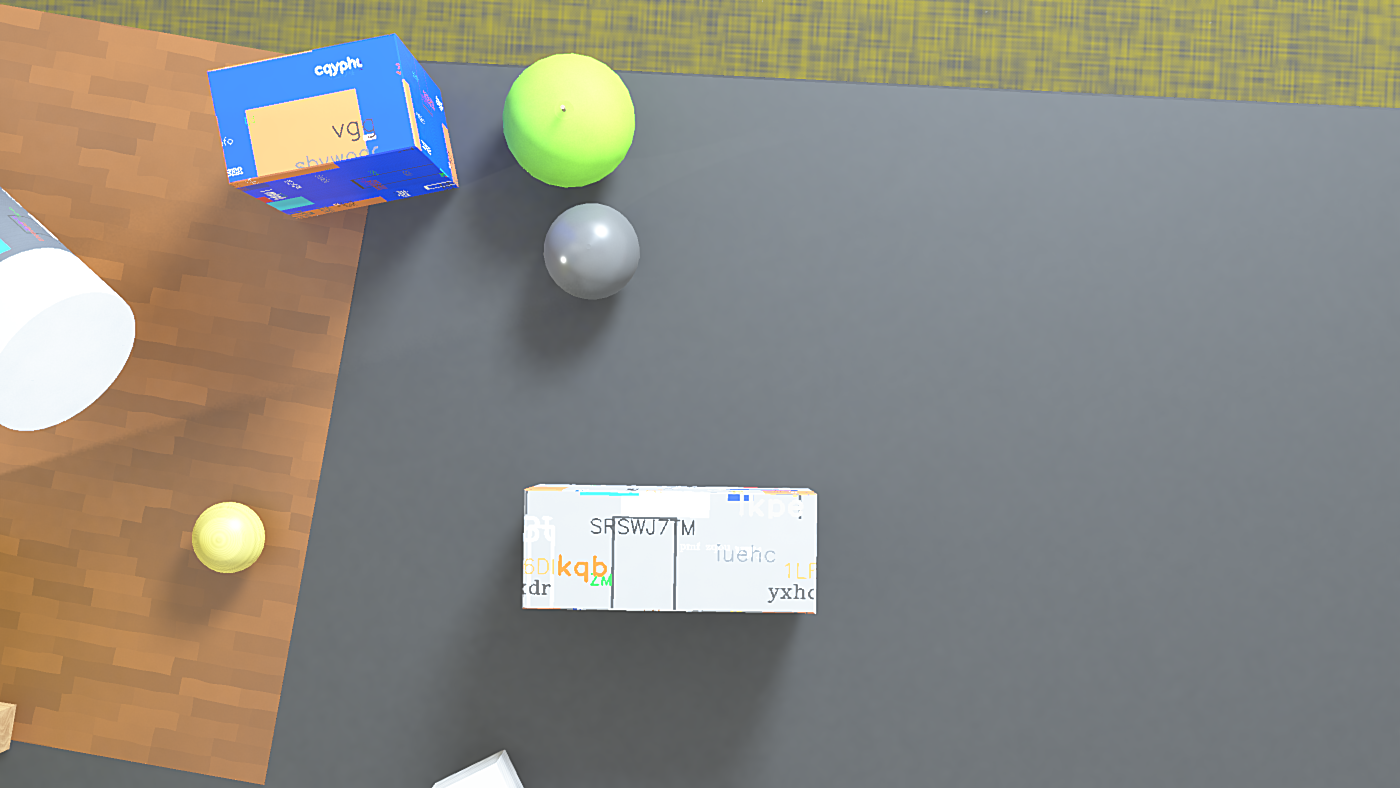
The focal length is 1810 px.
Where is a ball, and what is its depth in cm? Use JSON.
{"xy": [591, 251], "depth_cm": 106.0}
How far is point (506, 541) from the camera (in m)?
1.114
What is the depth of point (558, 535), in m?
1.017
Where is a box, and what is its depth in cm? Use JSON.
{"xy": [669, 548], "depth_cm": 101.7}
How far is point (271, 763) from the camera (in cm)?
111.2
